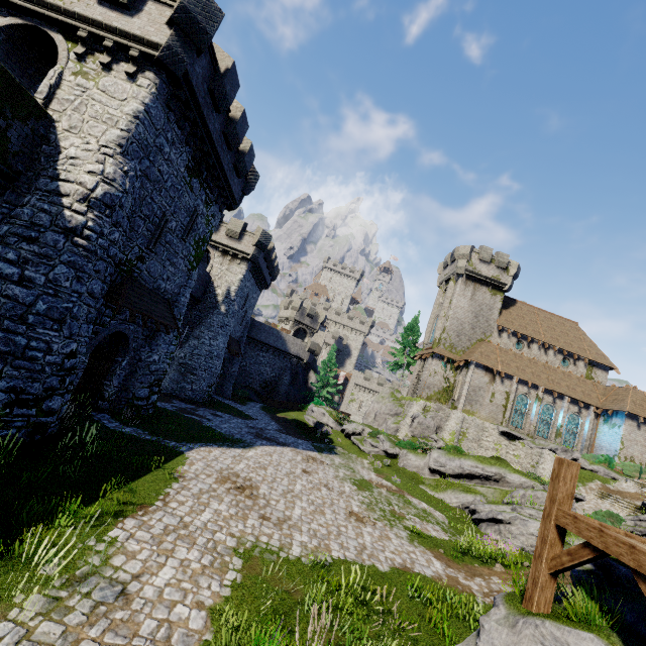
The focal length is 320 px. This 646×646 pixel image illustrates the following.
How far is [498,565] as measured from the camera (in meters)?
12.7

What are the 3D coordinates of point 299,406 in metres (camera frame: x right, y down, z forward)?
(-3.08, 10.81, 41.94)

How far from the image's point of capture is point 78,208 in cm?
1055

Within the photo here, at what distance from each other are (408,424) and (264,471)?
24493 mm

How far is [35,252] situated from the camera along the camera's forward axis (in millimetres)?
10016

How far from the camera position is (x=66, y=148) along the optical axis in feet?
37.0

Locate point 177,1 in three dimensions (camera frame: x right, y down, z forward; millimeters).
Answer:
(-5436, -11983, 12039)

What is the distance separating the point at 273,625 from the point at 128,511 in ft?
14.9

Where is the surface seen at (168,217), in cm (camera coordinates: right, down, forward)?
(-738, -502, 1538)

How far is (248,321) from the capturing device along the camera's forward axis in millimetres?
39500

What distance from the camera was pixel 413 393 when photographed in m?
41.3

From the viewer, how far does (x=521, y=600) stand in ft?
23.8

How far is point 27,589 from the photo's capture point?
17.2 feet

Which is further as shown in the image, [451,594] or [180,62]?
[180,62]

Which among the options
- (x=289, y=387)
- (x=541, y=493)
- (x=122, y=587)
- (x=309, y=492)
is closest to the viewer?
(x=122, y=587)

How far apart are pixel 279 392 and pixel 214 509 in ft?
126

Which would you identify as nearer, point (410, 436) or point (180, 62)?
point (180, 62)

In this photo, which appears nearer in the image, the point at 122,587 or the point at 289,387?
the point at 122,587

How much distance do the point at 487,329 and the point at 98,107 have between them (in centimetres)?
4062

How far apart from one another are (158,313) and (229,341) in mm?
16285

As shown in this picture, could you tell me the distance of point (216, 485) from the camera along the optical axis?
1169cm

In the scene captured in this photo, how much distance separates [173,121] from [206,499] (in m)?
14.6

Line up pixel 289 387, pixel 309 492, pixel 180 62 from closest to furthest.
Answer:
pixel 180 62 < pixel 309 492 < pixel 289 387
